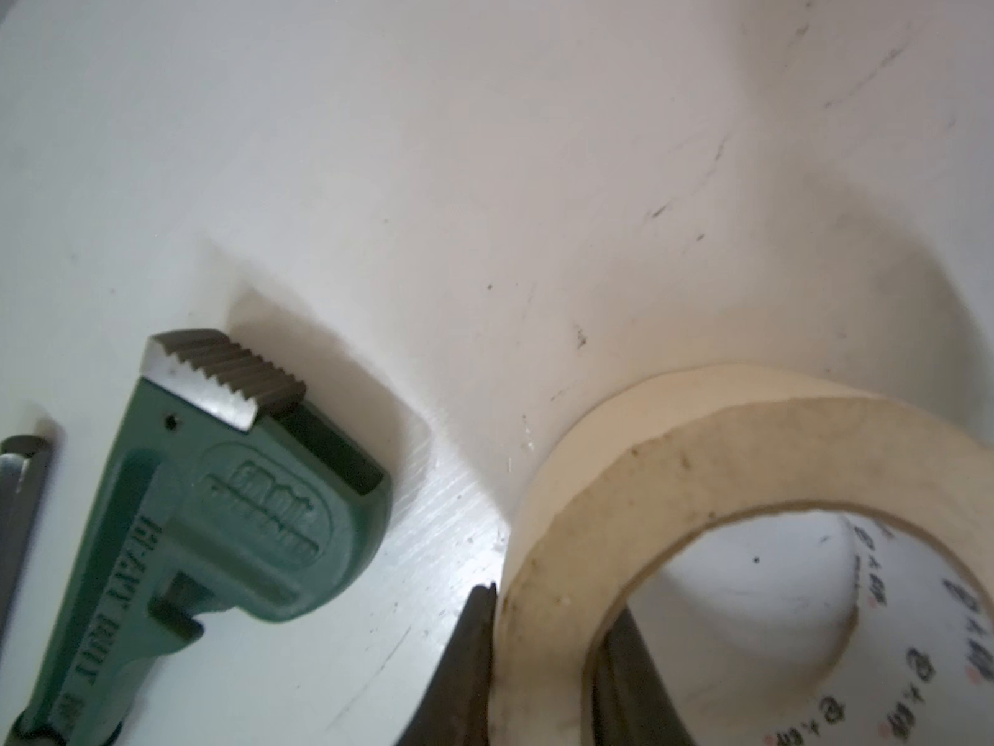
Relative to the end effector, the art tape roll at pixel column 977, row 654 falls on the right.
